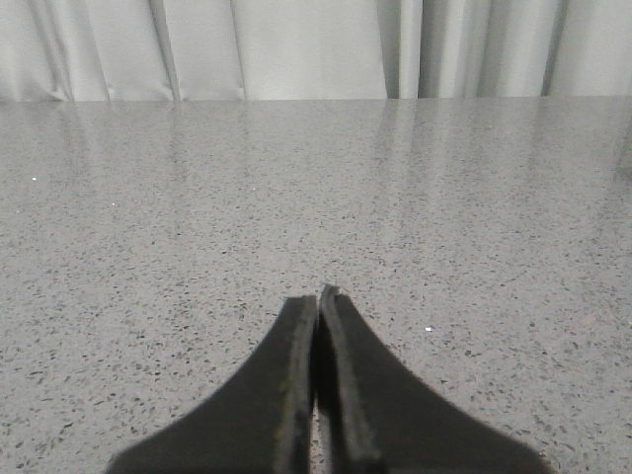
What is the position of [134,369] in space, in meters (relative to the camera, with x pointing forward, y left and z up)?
(0.208, 0.078, -0.066)

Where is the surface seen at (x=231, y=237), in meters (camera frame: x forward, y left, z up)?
(0.313, 0.055, -0.015)

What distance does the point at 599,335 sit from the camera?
22.7 cm

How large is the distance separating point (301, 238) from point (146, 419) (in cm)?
15.2

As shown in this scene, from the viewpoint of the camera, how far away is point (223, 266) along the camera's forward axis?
28.3 centimetres

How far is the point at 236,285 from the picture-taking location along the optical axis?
26.4 cm

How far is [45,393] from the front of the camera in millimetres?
197

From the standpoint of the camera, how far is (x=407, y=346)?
0.221 m

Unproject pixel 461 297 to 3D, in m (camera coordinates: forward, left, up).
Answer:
(0.254, -0.076, -0.043)

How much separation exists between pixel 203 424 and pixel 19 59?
0.718 m

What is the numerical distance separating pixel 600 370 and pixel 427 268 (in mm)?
99

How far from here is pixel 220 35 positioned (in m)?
0.621

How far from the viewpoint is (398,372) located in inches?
3.20

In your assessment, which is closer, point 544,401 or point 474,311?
point 544,401

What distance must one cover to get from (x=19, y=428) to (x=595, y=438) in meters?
0.212

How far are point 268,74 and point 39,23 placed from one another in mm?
292

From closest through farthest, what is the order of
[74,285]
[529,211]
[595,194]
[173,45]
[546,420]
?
[546,420], [74,285], [529,211], [595,194], [173,45]

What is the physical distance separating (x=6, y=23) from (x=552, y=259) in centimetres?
67.7

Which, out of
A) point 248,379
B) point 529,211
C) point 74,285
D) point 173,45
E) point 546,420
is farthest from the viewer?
point 173,45

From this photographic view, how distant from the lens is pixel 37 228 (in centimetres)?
32.7

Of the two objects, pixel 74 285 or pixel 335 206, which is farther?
pixel 335 206

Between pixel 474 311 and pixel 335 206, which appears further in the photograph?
pixel 335 206

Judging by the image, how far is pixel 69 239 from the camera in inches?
12.32
